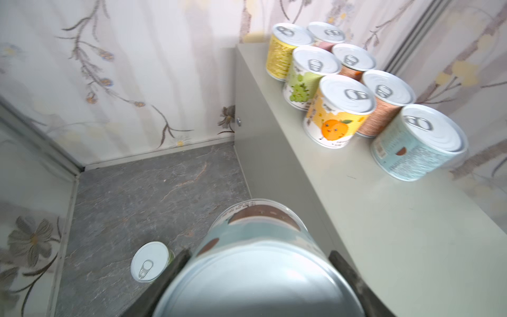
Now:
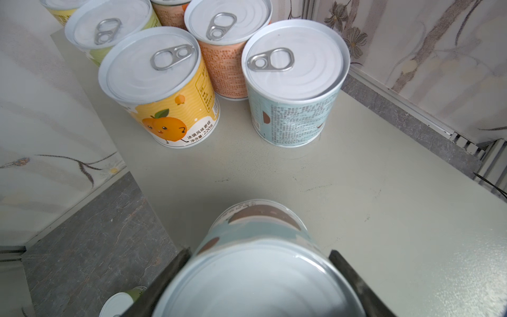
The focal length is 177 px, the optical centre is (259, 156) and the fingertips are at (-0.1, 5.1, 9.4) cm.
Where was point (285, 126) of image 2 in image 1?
[413, 161]
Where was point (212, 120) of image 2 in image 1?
[349, 140]
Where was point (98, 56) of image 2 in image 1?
[307, 76]
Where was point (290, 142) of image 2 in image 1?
[401, 174]
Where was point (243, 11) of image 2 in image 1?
[395, 90]
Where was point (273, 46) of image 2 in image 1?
[420, 116]
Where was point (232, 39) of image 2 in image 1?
[392, 101]
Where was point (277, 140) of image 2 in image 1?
[394, 169]
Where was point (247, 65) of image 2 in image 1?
[404, 118]
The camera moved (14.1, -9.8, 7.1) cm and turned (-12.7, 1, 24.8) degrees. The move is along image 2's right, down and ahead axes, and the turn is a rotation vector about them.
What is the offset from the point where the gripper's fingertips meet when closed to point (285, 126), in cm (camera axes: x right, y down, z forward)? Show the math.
Same point in image 1: (413, 161)
Lens distortion: small
With the camera's turn undone = (413, 161) rotated by (12.7, -1, -24.8) degrees = (396, 55)
Disparity in x = 396 - 285 = 111 px
Pixels from centre = 396 - 259 = 137 px
Depth = (focal length * move right - pixels from centre * move ahead) / disparity = (177 * 14.1 - 137 * 7.1) / 111 = (2495.7 - 972.7) / 111 = 1523 / 111 = 13.7 cm
Right of the camera ≈ 2.1 cm
Down from the camera ≈ -2.2 cm
Offset = (right, down, depth) - fingertips = (2.1, -2.2, 13.7) - (-0.1, 5.1, 9.4) = (2.2, -7.3, 4.3) cm
If I closed now, would that point be between the fingertips? no
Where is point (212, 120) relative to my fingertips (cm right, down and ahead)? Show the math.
Same point in image 1: (349, 140)
Lens distortion: small
With the camera's turn undone = (349, 140) rotated by (12.7, -1, -24.8) degrees = (327, 62)
Disparity in x = 327 - 212 = 115 px
Pixels from centre = 327 - 259 = 68 px
Depth = (focal length * move right - pixels from centre * move ahead) / disparity = (177 * 14.1 - 68 * 7.1) / 115 = (2495.7 - 482.8) / 115 = 2012.9 / 115 = 17.5 cm
Right of the camera ≈ -4.6 cm
Down from the camera ≈ -3.3 cm
Offset = (right, down, depth) - fingertips = (-4.6, -3.3, 17.5) - (-0.1, 5.1, 9.4) = (-4.5, -8.4, 8.1) cm
If I closed now, would that point be between the fingertips? no
